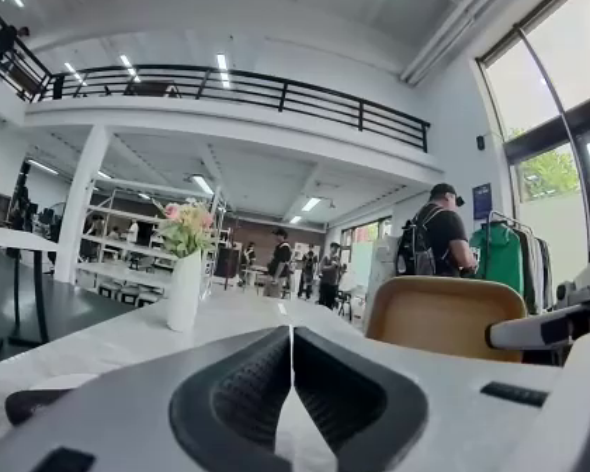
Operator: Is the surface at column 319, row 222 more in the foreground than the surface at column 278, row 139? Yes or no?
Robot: no
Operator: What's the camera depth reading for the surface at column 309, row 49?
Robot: The surface at column 309, row 49 sits 311 centimetres from the camera.
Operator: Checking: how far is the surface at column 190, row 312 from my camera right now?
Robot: The photo places the surface at column 190, row 312 at a depth of 46 centimetres.
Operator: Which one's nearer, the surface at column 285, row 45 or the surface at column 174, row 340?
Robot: Of the two, the surface at column 285, row 45 and the surface at column 174, row 340, the one nearest the camera is the surface at column 174, row 340.
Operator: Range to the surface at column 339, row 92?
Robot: The z-distance from the camera to the surface at column 339, row 92 is 290 centimetres.
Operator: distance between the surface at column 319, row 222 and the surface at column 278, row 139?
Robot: The direct distance between the surface at column 319, row 222 and the surface at column 278, row 139 works out to 329 centimetres.
